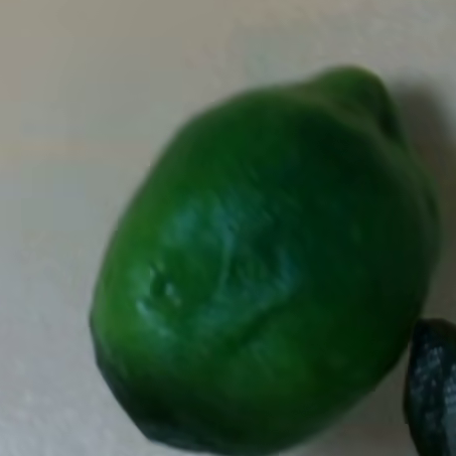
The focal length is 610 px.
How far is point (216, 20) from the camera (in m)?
0.155
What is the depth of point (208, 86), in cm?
15.9
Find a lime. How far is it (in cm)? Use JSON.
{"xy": [272, 274], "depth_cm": 10.4}
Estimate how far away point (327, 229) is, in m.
0.104
